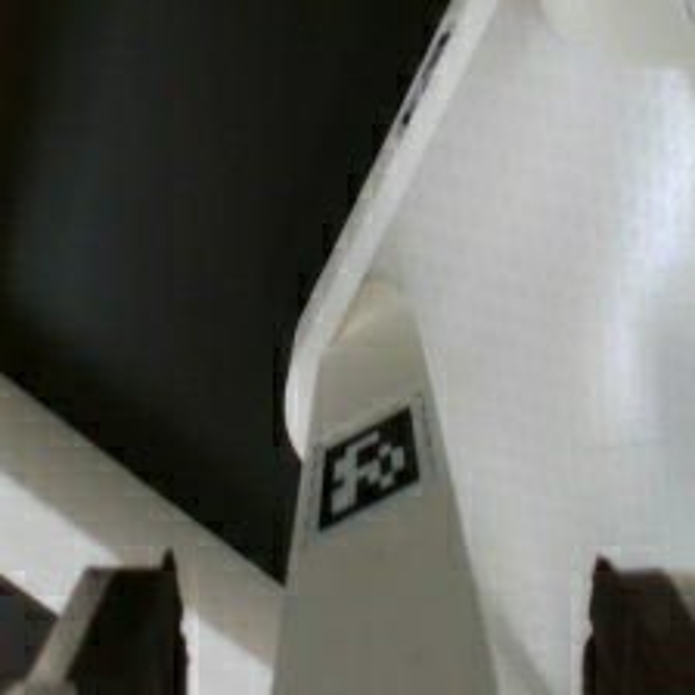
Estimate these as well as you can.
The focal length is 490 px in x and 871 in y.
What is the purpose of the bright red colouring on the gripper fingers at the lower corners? The gripper fingers are dark rather than bright red.
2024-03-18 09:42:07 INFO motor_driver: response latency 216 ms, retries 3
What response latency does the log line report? The reported response latency is 216 ms.
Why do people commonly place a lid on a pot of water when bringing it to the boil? A lid retains heat, so the water boils sooner.
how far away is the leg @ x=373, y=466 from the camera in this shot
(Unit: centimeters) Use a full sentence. The photo places the leg @ x=373, y=466 at a depth of 10.7 cm.
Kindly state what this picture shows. The picture shows a close view of white parts, one bearing a square patterned marker, between two dark gripper fingers.
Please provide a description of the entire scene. A pale, tapering piece bearing a square black-and-white marker rises from the bottom of the view and meets a white raised edge. A dark area lies to the left, and a glossy white surface lies to the right. Dark gripper fingers appear at the lower left and lower right corners.
